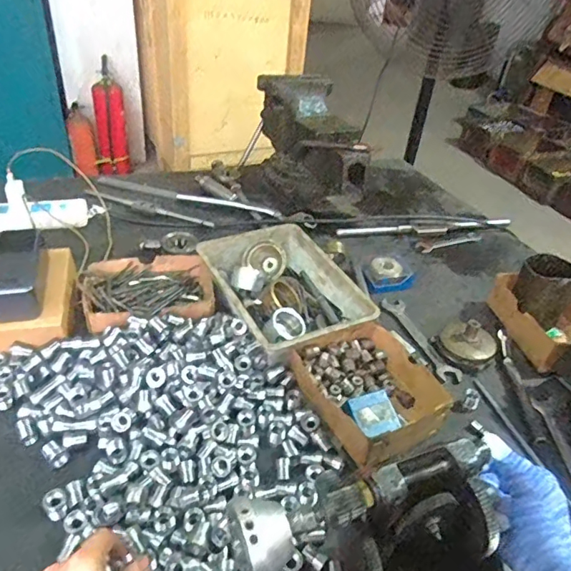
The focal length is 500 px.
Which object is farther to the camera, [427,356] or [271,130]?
[271,130]

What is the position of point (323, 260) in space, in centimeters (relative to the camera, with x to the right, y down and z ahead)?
(5.7, -3.8, 75.4)

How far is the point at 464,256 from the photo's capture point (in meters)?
0.960

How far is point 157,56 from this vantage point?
2.058m

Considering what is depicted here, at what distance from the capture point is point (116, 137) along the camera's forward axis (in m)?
2.293

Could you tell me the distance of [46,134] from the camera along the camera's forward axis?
7.009ft

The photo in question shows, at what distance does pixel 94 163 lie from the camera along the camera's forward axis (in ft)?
7.555

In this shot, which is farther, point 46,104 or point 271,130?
point 46,104

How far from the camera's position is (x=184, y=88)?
2069 millimetres

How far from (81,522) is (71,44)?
214.1 centimetres

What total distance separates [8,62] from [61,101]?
0.235m

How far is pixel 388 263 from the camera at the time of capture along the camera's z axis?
82.6 cm

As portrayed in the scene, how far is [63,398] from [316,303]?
35.5 centimetres

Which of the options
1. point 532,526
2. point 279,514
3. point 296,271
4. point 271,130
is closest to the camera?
point 279,514

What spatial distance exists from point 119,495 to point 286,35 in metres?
2.058

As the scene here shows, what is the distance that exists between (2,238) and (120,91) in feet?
5.975

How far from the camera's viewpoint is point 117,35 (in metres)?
2.116

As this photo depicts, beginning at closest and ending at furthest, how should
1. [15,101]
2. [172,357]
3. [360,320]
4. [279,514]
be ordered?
1. [279,514]
2. [172,357]
3. [360,320]
4. [15,101]

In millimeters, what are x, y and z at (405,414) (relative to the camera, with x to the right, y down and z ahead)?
(149, 160, 616)

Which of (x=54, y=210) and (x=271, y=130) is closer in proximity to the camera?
(x=54, y=210)

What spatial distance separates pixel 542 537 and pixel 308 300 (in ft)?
1.356

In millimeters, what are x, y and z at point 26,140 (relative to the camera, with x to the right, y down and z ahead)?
(-1096, -614, 2102)

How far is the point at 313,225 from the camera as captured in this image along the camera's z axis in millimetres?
936
